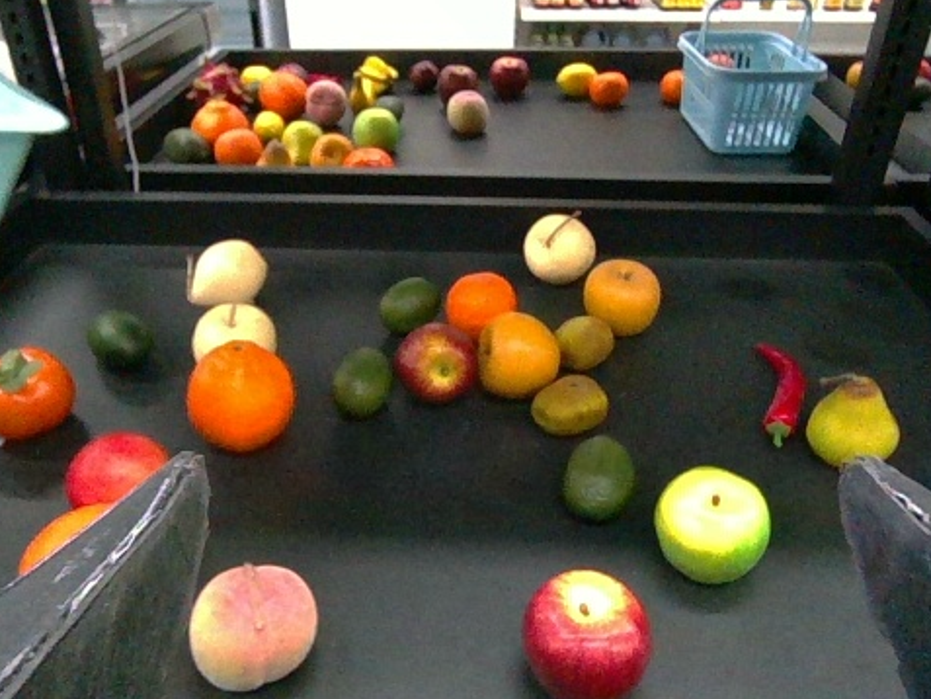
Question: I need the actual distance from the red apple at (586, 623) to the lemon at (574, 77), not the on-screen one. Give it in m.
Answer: About 1.371 m.

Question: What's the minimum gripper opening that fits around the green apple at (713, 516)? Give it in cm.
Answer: Something like 8.4 cm.

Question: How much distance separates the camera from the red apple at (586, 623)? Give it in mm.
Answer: That's 489 mm.

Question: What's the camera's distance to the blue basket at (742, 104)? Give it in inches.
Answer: Depth: 52.6 in.

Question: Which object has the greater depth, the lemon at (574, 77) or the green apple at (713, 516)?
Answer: It's the lemon.

